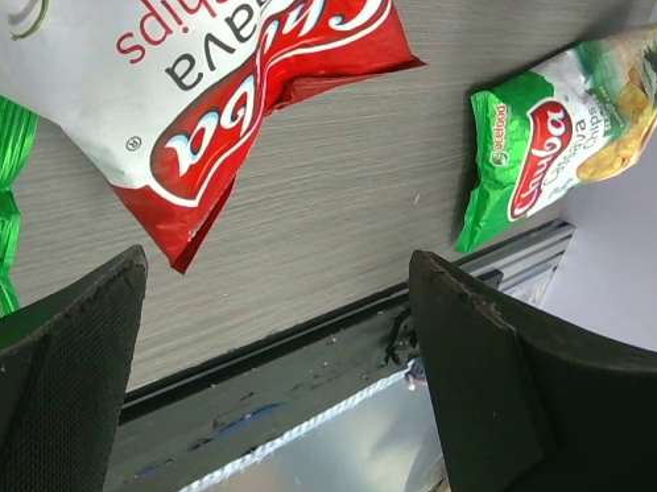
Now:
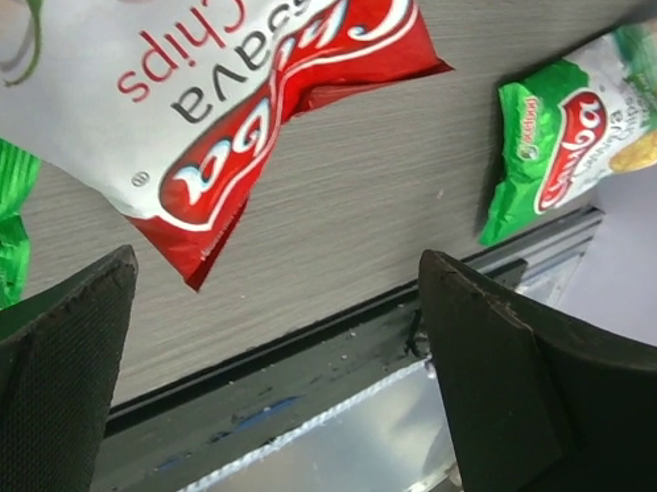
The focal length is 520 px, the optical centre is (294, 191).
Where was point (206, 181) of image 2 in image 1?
[195, 153]
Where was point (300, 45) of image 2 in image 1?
[283, 30]
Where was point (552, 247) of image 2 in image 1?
[526, 259]
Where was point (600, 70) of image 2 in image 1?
[564, 82]
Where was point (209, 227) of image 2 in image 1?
[196, 203]
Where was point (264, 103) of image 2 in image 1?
[250, 80]
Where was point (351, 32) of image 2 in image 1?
[331, 21]
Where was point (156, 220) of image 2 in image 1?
[146, 191]
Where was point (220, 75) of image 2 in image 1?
[211, 44]
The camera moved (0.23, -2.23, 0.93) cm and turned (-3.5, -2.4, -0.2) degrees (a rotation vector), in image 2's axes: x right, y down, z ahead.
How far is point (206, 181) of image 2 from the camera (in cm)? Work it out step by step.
In image 1: (195, 153)
Lens distortion: small
Without the rotation = (195, 153) rotated by (3.5, 2.4, 0.2) degrees = (217, 121)
Disparity in y = 121 - 181 = -60 px
Pixels from centre = 121 - 191 = -70 px
Depth = (focal length * move down - pixels from centre * move ahead) / disparity = (520 * (-2.23) - (-70) * 0.93) / (-60) = (-1159.6 - (-65.1)) / (-60) = -1094.5 / (-60) = 18.2 cm
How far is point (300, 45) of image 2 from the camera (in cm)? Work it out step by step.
In image 1: (283, 30)
Lens distortion: small
Without the rotation = (283, 30) rotated by (3.5, 2.4, 0.2) degrees = (305, -6)
Disparity in y = -6 - 45 = -51 px
Pixels from centre = -6 - 191 = -197 px
Depth = (focal length * move down - pixels from centre * move ahead) / disparity = (520 * (-2.23) - (-197) * 0.93) / (-51) = (-1159.6 - (-183.21)) / (-51) = -976.39 / (-51) = 19.1 cm
